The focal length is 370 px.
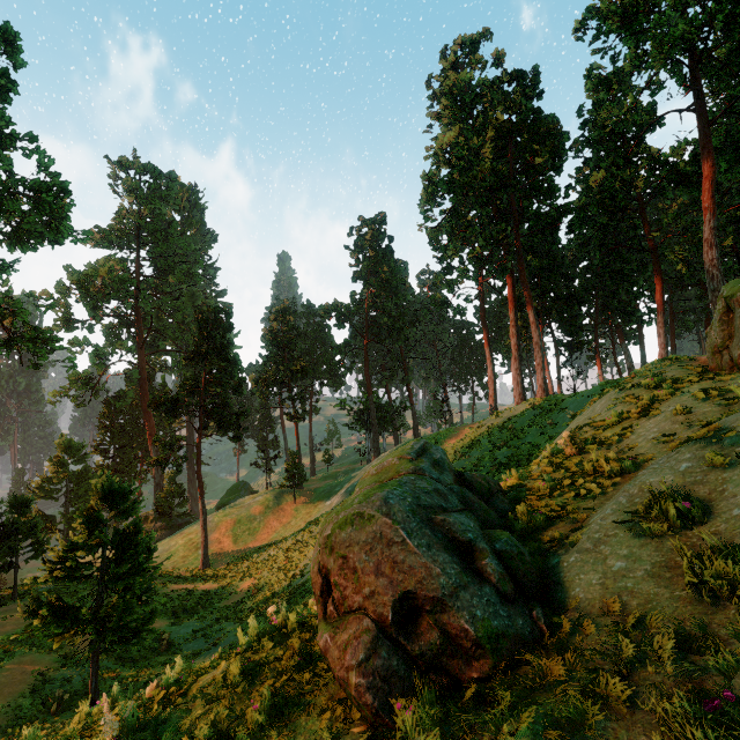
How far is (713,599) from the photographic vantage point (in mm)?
3553

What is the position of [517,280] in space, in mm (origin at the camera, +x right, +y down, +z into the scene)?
(18689, -11360, 46906)

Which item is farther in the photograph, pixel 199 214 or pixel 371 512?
pixel 199 214

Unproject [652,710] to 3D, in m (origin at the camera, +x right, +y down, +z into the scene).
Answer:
(2.23, 2.69, 2.92)

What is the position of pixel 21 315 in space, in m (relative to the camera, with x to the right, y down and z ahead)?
(-24.75, -3.90, 26.27)

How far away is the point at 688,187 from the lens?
91.9 feet

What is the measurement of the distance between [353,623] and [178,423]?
248ft

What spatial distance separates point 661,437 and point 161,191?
7076 cm

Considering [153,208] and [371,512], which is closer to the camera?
[371,512]

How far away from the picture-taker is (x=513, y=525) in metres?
6.91

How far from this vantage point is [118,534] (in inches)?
602

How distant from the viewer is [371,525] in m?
5.09

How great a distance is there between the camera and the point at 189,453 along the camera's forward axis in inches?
2655

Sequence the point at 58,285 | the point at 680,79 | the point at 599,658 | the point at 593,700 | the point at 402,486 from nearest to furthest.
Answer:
the point at 593,700 < the point at 599,658 < the point at 402,486 < the point at 680,79 < the point at 58,285

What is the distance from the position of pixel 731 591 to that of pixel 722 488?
1.85 meters

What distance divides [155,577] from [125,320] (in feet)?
145

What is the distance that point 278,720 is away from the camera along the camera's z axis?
14.8 ft

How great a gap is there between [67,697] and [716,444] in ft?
73.4

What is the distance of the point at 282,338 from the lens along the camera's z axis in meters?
48.2

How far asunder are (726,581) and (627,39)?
3306 cm

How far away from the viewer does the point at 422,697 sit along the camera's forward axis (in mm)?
3715

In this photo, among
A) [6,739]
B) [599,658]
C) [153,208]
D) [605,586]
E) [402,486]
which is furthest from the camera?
[153,208]

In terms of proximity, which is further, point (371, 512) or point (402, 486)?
point (402, 486)
